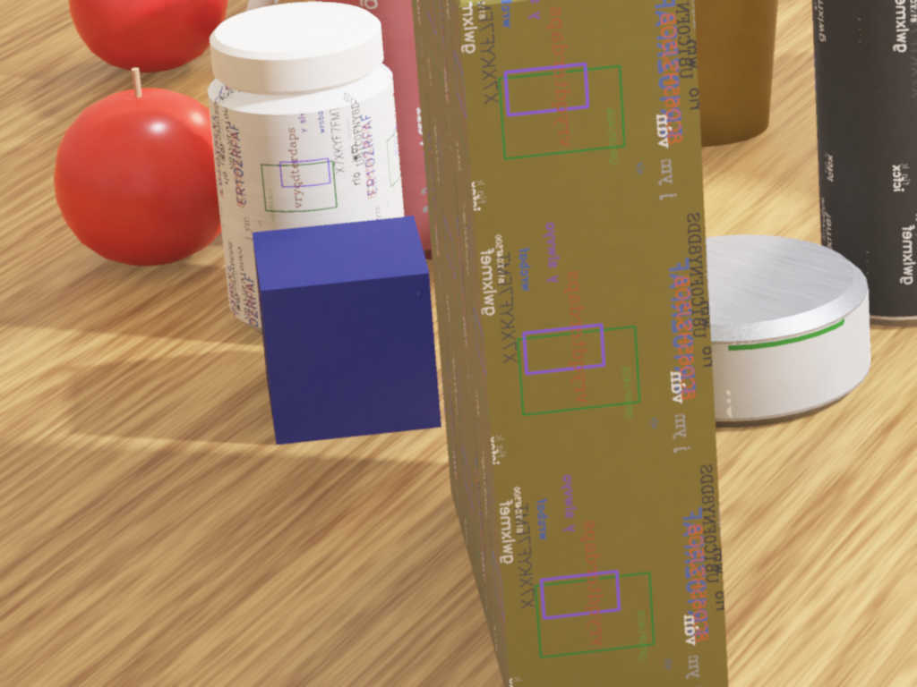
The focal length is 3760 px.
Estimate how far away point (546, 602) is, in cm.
100.0
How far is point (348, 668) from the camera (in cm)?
104.5
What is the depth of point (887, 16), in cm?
119.9
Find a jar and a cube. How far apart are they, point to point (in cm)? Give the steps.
Jar: pixel (298, 129), depth ≈ 123.4 cm
Cube: pixel (347, 329), depth ≈ 117.9 cm
Gap across the image ≈ 6.8 cm
Depth gap = 123.4 - 117.9 = 5.5 cm
Total distance = sqrt(gap across the image^2 + depth gap^2) = sqrt(6.8^2 + 5.5^2) = 8.7 cm
